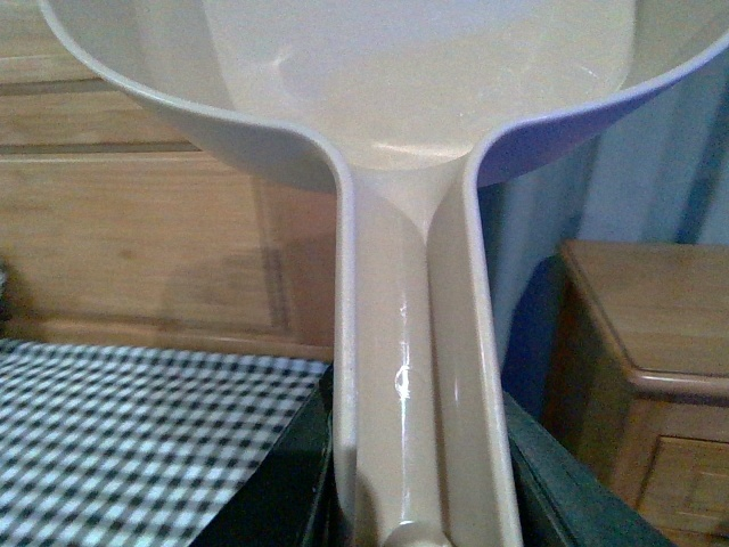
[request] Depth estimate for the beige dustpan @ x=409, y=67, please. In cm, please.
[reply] ~18.0 cm
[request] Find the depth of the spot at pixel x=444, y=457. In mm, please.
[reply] ~83 mm
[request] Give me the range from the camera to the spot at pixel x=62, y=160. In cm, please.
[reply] ~56.3 cm
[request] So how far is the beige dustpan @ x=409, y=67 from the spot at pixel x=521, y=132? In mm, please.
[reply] ~103 mm
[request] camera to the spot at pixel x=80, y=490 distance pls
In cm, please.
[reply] ~44.6 cm
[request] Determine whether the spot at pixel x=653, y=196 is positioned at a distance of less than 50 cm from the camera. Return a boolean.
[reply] false
